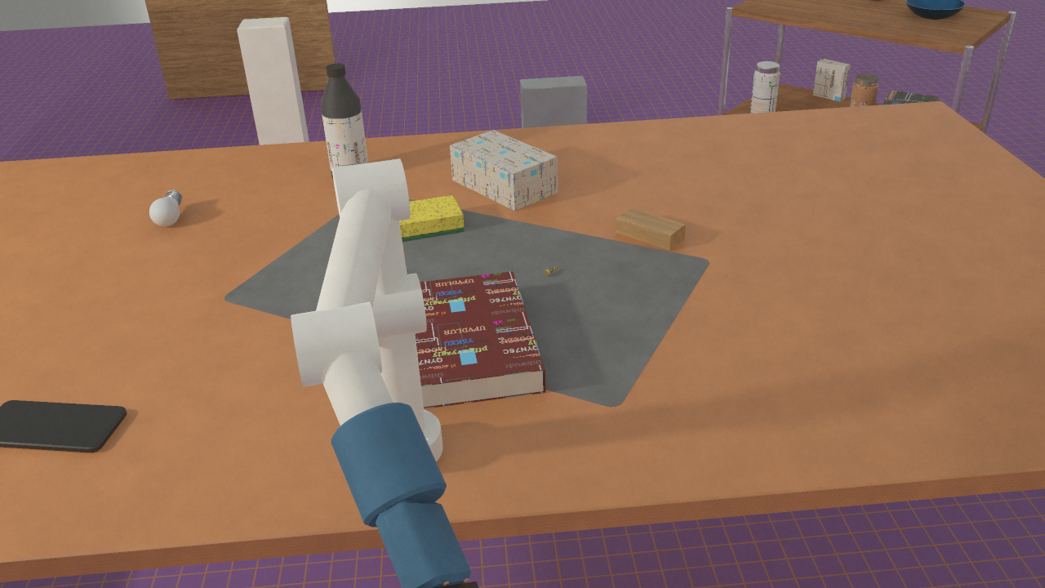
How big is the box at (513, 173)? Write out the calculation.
Physical size ≈ 18.8 cm
Endpoints: (450, 147), (557, 192)
Size in pixels = √((557 − 450)² + (192 − 147)²) = 116 px
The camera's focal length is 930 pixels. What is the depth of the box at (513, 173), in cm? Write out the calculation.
Depth = focal length × physical size / size in pixels = 930 × 18.8 / 116 = 150.7 cm
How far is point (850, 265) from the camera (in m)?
1.262
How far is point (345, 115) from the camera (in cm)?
148.1
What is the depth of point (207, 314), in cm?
121.0
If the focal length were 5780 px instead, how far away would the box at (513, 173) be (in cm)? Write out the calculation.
Depth = focal length × physical size / size in pixels = 5780 × 18.8 / 116 = 936.8 cm
